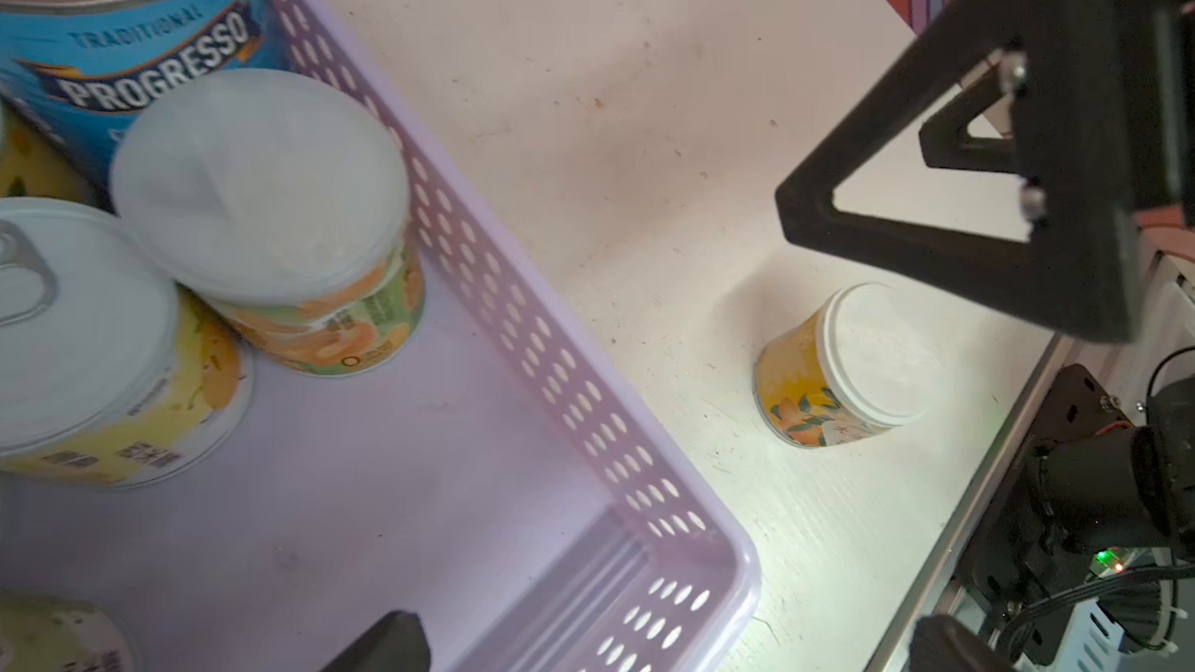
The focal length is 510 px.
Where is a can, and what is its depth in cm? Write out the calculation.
Pixel: (89, 374)
Opposite edges: (90, 208), (90, 484)
Size in pixels = 484 - 208 = 276 px
Actual size ≈ 8.2 cm
Distance from the camera = focal length × actual size / size in pixels = 510 × 8.2 / 276 = 15.2 cm
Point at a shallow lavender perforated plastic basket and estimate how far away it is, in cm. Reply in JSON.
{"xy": [472, 486], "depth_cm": 22.7}
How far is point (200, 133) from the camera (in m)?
0.152
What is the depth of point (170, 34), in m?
0.145
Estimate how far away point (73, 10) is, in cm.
13.2
